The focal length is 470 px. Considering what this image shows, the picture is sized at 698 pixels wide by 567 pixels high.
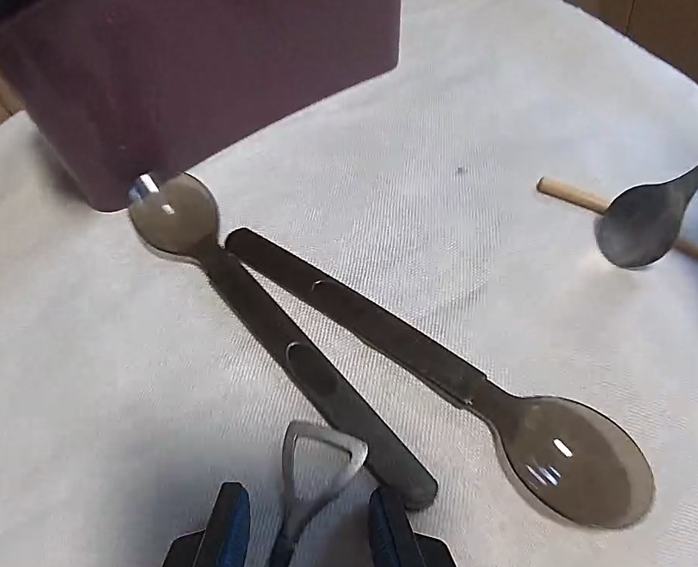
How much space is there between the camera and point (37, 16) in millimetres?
109

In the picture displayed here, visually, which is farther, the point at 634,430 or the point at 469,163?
the point at 469,163

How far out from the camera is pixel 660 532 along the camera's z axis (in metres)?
0.10

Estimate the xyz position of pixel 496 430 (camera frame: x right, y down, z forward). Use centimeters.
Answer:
(4.3, 4.0, 12.5)

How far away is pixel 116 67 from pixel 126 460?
13.7 cm

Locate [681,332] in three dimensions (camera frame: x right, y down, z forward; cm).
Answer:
(12.2, 1.1, 14.2)

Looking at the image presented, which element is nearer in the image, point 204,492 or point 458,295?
point 204,492

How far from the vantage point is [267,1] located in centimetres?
16.4

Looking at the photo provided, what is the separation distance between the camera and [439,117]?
0.21m

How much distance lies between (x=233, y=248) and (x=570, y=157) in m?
0.15

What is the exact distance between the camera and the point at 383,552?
8.5cm

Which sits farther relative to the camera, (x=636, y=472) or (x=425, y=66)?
(x=425, y=66)

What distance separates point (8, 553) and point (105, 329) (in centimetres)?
8.9

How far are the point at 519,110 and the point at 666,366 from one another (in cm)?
13.8

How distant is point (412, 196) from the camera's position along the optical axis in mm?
180

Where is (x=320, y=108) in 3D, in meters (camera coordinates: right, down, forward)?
(-0.012, -0.086, 0.219)

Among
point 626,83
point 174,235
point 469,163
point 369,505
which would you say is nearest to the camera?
point 369,505

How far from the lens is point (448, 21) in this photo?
10.68 inches

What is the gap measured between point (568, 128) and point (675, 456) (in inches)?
6.08

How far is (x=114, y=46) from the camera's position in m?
0.14

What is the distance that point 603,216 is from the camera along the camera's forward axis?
0.17m

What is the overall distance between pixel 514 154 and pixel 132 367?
0.17 metres

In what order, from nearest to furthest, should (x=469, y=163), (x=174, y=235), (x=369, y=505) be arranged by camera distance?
(x=369, y=505), (x=174, y=235), (x=469, y=163)
